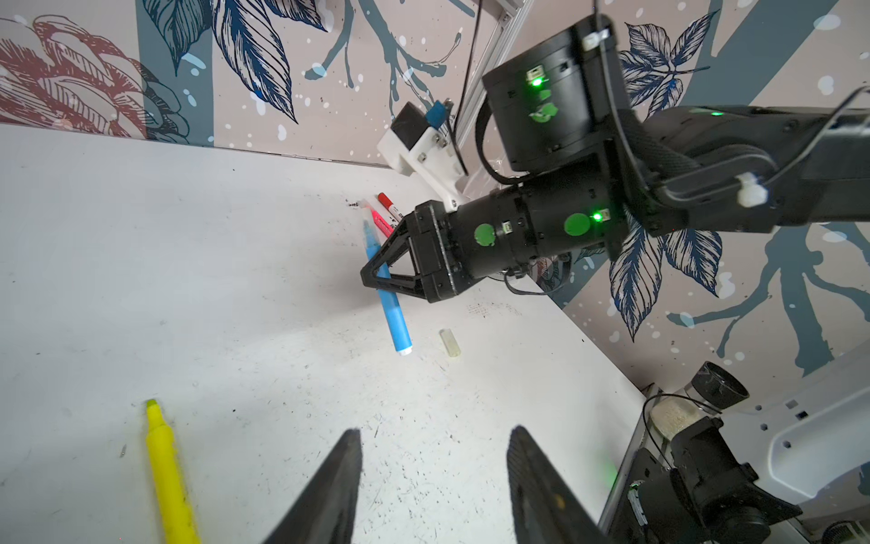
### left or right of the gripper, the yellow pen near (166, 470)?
left

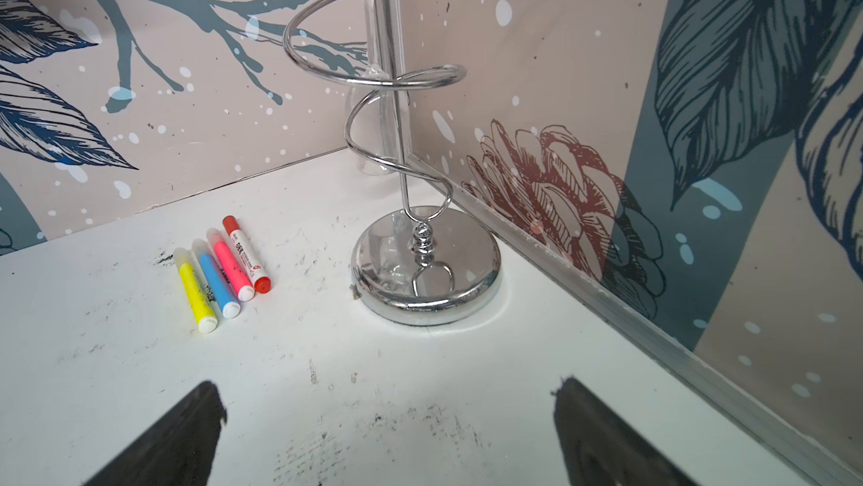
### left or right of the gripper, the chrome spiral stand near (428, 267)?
right

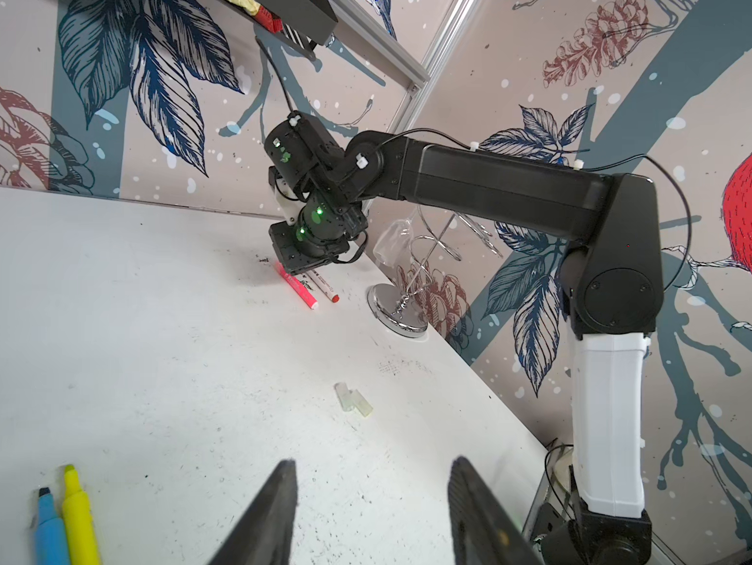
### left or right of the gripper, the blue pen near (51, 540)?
left

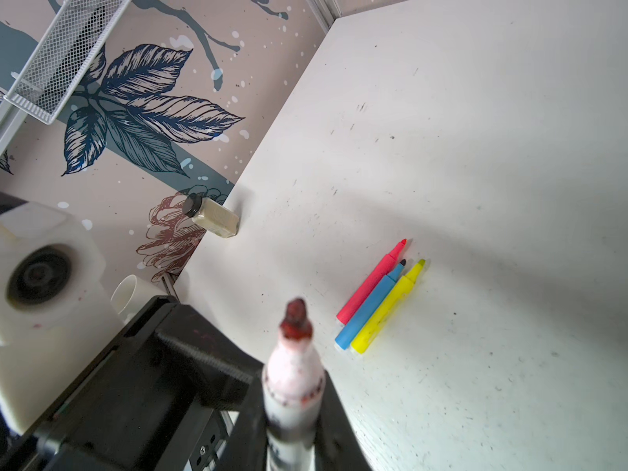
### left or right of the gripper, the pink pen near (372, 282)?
right

